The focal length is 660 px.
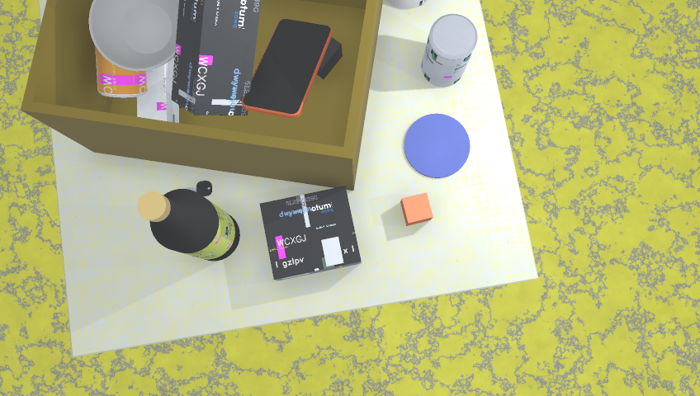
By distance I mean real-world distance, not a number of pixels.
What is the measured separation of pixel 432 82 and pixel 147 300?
1.757ft

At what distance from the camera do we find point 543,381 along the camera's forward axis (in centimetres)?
165.5

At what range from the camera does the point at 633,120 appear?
1760 mm

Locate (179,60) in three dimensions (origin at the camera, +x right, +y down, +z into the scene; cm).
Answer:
(-21.3, -17.1, 81.7)

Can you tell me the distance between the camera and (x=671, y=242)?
1.707 meters

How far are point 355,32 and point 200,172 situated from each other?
323mm

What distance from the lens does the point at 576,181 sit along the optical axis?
5.695 feet

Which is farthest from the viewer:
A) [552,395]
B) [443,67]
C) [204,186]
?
[552,395]

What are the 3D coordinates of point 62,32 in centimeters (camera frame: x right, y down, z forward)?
(-36.3, -20.9, 82.7)

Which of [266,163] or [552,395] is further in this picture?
[552,395]

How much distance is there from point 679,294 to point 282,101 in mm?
1327

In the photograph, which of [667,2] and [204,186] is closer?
[204,186]

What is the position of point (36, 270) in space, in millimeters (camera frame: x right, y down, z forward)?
(-820, 189, 1716)

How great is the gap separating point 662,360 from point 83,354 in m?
1.387

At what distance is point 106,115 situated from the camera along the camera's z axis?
0.778 meters

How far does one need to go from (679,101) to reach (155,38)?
57.44 inches

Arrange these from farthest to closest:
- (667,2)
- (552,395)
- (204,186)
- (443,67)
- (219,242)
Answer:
(667,2), (552,395), (204,186), (443,67), (219,242)

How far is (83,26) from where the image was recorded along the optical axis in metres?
0.881

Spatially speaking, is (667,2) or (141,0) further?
(667,2)

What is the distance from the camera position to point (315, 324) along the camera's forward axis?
1685 millimetres

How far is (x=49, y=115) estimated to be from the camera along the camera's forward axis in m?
0.784

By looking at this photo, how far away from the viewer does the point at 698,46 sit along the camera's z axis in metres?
1.791

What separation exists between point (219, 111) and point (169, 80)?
18.9cm
